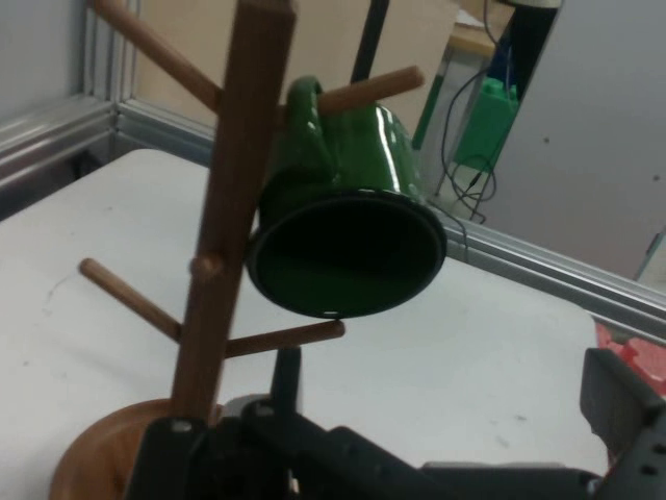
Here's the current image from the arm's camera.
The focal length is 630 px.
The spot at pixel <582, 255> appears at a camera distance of 1.153 metres.
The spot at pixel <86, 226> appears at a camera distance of 0.658 metres.
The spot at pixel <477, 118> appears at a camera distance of 2.635 metres.
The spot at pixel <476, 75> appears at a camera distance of 1.048 metres.
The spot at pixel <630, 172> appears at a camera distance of 1.066 metres.
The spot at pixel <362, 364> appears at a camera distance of 0.580 metres.
